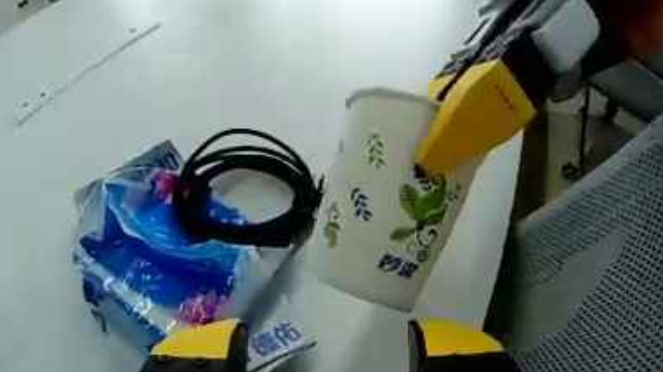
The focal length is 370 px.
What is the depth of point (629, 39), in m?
0.146
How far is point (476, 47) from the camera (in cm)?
15.3
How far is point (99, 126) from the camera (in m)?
0.354
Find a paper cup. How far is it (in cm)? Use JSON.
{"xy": [384, 216], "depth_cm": 13.3}
